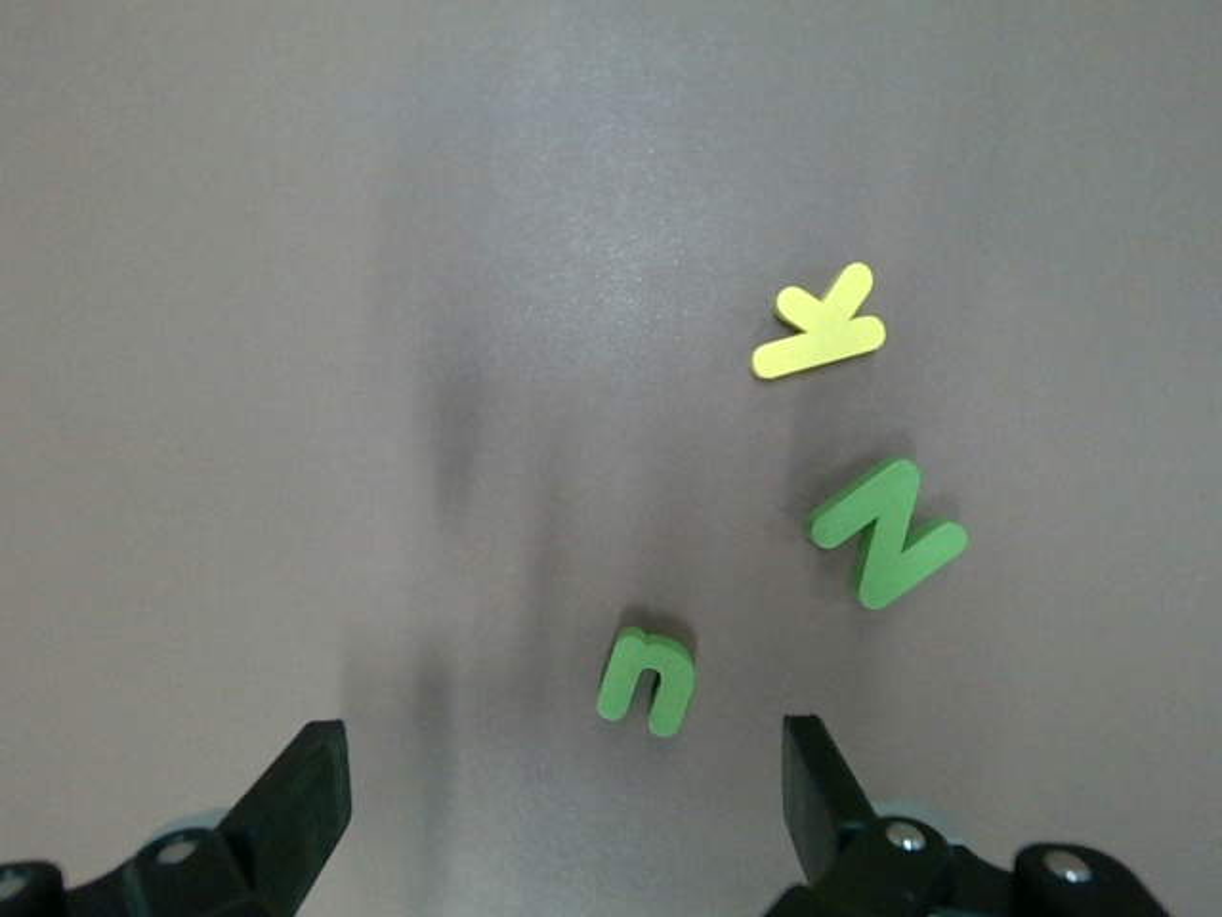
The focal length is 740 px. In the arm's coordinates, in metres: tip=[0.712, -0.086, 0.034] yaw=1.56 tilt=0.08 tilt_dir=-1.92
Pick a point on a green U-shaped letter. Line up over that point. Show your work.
Green U-shaped letter: at (638, 650)
Spot straight below the gripper: (585, 666)
Offset right in the picture ~ 0.015 m
Offset up in the picture ~ 0.007 m
Picture right, in the arm's axes = (cos(yaw), sin(yaw)) = (cos(1.56), sin(1.56)) = (0.011, 1.000)
Picture up, in the arm's axes = (-sin(yaw), cos(yaw)) = (-1.000, 0.011)
Move = offset right * picture right + offset up * picture up = 0.015 * (0.011, 1.000) + 0.007 * (-1.000, 0.011) = (-0.007, 0.015) m
New position = tip + move = (0.712, -0.086) + (-0.007, 0.015) = (0.705, -0.071) m
Length of the move = sqrt((-0.007)**2 + 0.015**2) = 0.017 m
Already lined up (within 0.02 m)? 0.017 < 0.02, so yes
